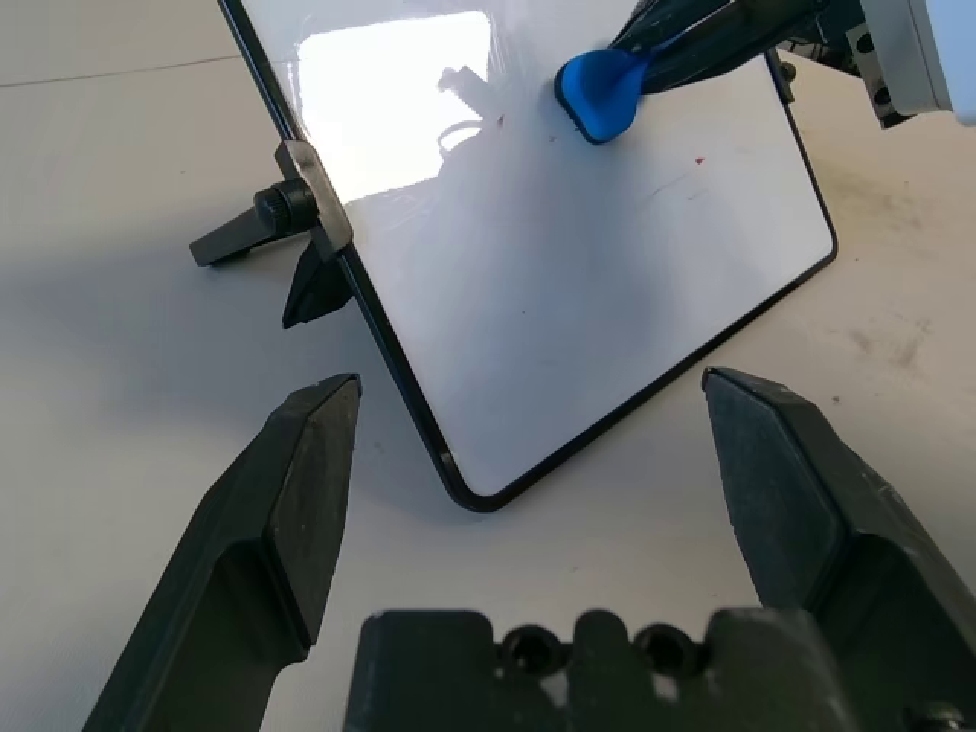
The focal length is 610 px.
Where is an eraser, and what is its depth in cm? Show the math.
Position in the image: (601, 93)
Endpoints: (584, 138), (608, 48)
Span in pixels = √((608 - 584)² + (138 - 48)²) = 93 px
Real span ≈ 2.2 cm
Depth = focal length × real span / span in pixels = 610 × 2.2 / 93 = 14.4 cm
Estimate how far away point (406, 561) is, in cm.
11.7
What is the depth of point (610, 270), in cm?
14.8
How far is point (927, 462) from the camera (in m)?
0.153
